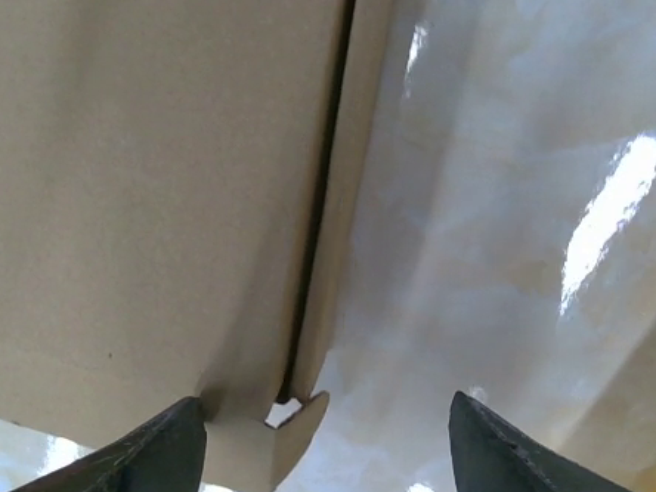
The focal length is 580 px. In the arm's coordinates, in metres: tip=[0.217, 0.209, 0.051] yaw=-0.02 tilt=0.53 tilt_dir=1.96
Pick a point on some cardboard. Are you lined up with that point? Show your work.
Cardboard: pixel (104, 158)
Spot straight below the gripper: (358, 347)
Error right in the picture ~ -0.058 m
Error up in the picture ~ 0.060 m
Picture right, in the arm's axes = (cos(yaw), sin(yaw)) = (cos(-0.02), sin(-0.02)) = (1.000, -0.020)
Picture up, in the arm's axes = (-sin(yaw), cos(yaw)) = (0.020, 1.000)
Move = error right * picture right + error up * picture up = -0.058 * (1.000, -0.020) + 0.060 * (0.020, 1.000) = (-0.057, 0.061) m
Goal = tip + move = (0.217, 0.209) + (-0.057, 0.061) = (0.160, 0.270) m
Length of the move = sqrt((-0.057)**2 + 0.061**2) = 0.083 m
Lined up (within 0.02 m)? 0.083 >= 0.02, so no
